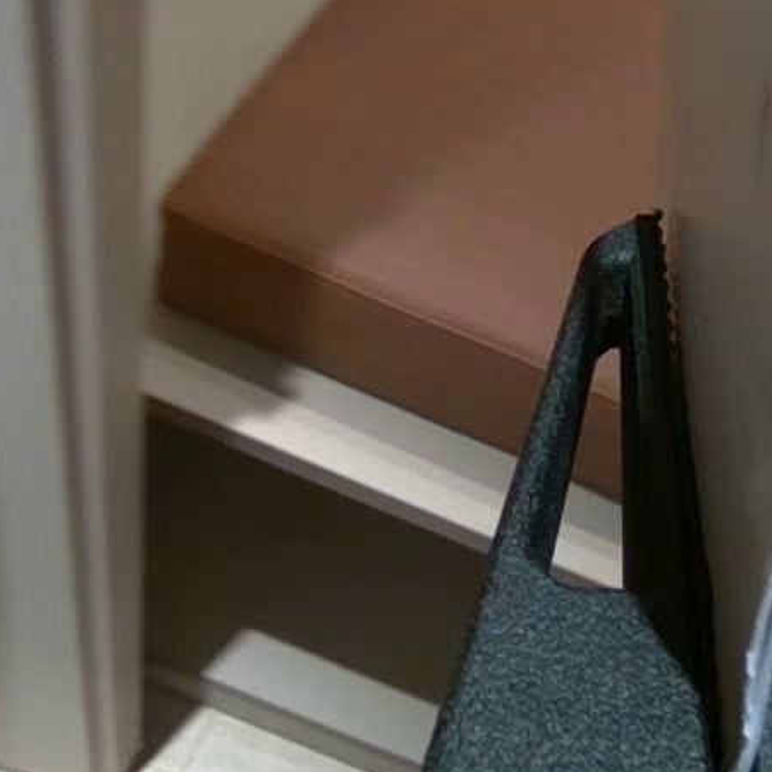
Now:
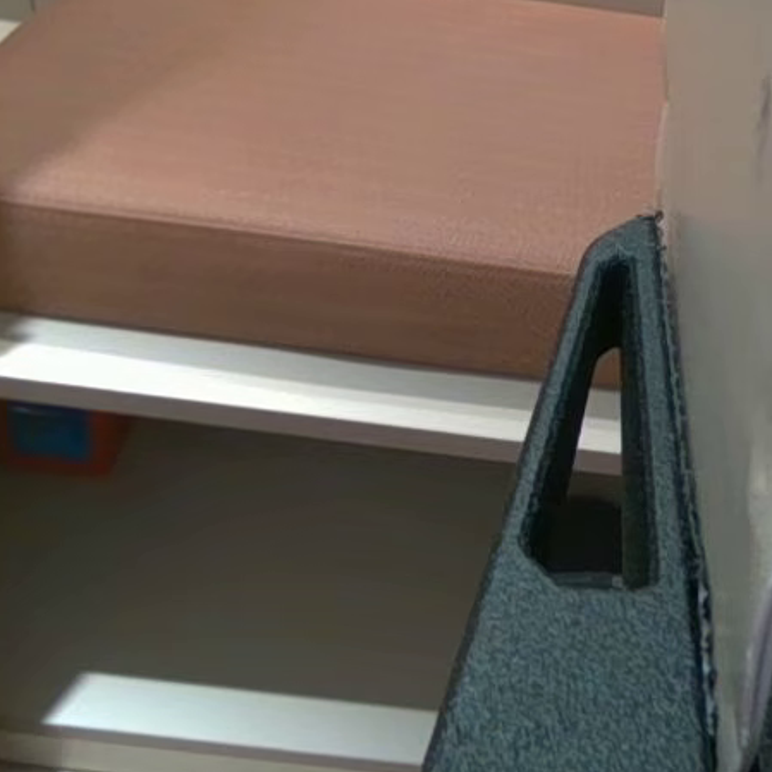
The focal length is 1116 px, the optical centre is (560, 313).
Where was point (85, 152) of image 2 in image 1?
[399, 219]
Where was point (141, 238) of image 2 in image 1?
[443, 343]
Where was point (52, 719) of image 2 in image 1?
[210, 672]
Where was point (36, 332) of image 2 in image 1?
[302, 389]
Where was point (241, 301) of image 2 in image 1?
[524, 423]
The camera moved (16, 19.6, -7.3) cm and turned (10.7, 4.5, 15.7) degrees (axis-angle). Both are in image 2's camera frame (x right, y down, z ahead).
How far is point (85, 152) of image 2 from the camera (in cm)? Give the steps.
In image 1: (399, 219)
Lens distortion: small
Corrected for the turn = (399, 219) rotated by (-10.7, -4.5, -15.7) degrees = (317, 486)
Parallax in y = 486 - 152 = 334 px
Pixels from centre = 486 - 313 = 173 px
Depth = (focal length * move down - pixels from centre * move ahead) / parallax = (1116 * 19.6 - 173 * (-7.3)) / 334 = (21873.6 - (-1262.9)) / 334 = 23136.5 / 334 = 69.3 cm
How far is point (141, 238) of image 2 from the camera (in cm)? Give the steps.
In image 1: (443, 343)
Lens distortion: small
Corrected for the turn = (443, 343) rotated by (-10.7, -4.5, -15.7) degrees = (392, 598)
Parallax in y = 598 - 238 = 360 px
Pixels from centre = 598 - 313 = 285 px
Depth = (focal length * move down - pixels from centre * move ahead) / parallax = (1116 * 19.6 - 285 * (-7.3)) / 360 = (21873.6 - (-2080.5)) / 360 = 23954.1 / 360 = 66.5 cm
